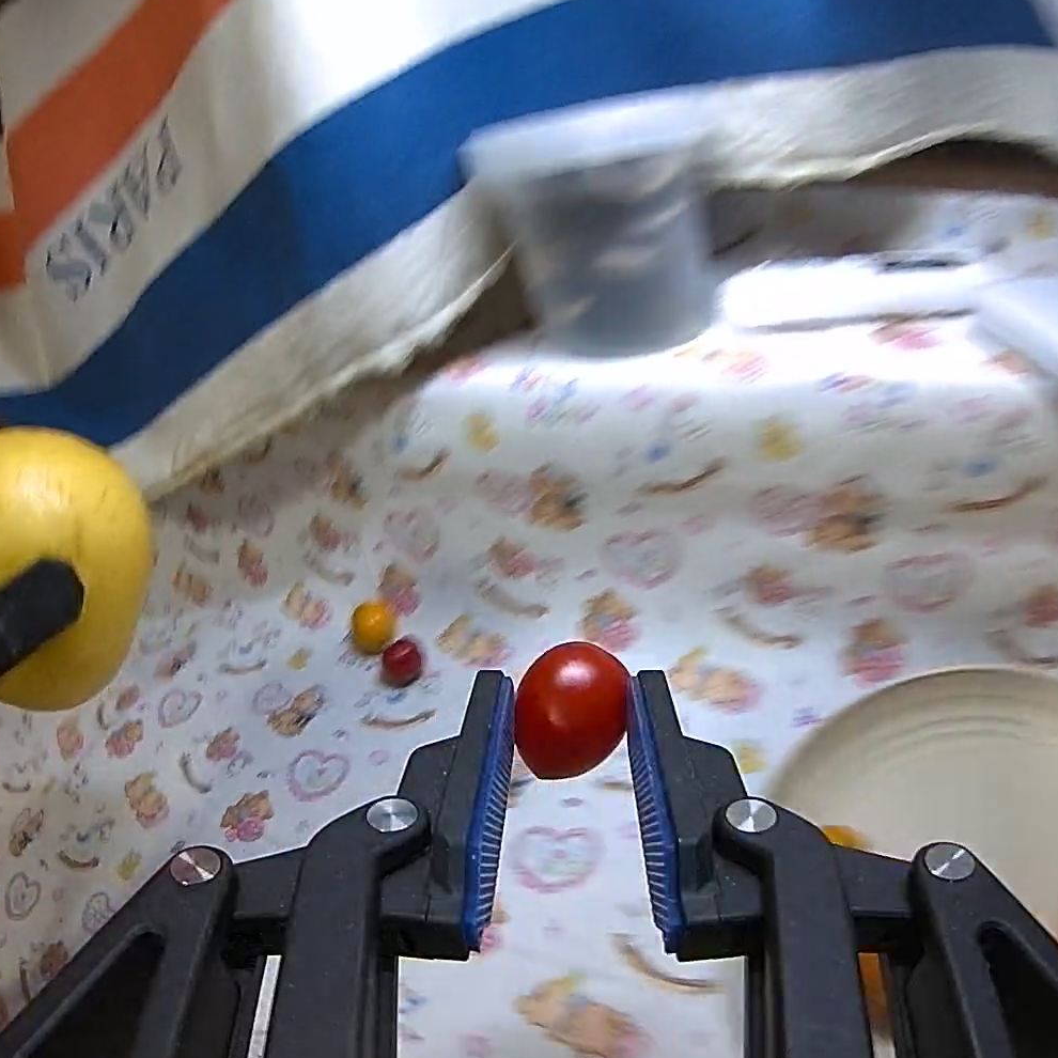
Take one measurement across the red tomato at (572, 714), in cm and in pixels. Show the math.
Actual span ~ 2.8 cm
Edge pixels: (572, 641), (572, 777)
Span in pixels = 777 - 641 = 136 px
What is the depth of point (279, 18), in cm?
18.6
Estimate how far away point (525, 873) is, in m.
0.235
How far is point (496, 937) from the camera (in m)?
0.212
